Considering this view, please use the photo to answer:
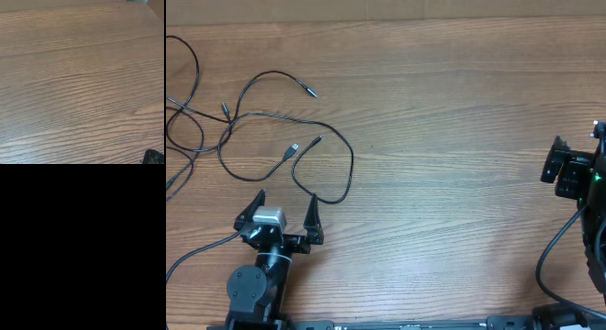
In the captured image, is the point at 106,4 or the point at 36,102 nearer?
the point at 36,102

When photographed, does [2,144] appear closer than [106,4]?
Yes

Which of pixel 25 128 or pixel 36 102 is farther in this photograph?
pixel 36 102

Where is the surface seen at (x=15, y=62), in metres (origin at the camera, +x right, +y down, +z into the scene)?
(-0.157, -0.047, 0.474)

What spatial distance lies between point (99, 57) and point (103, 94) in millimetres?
109

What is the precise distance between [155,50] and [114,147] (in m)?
0.32

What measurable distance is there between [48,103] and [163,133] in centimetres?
24.1

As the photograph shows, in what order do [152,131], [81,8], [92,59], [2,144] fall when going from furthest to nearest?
[81,8], [92,59], [152,131], [2,144]

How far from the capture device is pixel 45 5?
612 millimetres

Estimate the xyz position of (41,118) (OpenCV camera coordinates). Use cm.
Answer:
(-8.2, 7.3, 40.8)

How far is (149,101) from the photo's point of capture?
497mm

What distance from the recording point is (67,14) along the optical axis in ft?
2.03

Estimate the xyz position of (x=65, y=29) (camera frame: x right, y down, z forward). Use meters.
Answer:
(-0.047, -0.147, 0.579)

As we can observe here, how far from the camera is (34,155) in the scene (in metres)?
0.36

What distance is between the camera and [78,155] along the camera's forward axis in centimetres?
38.4

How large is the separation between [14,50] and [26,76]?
86 millimetres

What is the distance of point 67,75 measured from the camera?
486 mm

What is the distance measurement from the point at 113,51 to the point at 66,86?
7.03 inches

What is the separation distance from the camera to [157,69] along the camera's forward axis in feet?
1.84

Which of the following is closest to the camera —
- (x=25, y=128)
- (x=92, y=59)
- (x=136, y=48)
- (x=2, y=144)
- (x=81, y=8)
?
(x=2, y=144)

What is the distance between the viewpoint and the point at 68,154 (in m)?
0.38

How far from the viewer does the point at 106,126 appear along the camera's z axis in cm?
43.4

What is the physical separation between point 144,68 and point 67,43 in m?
0.20
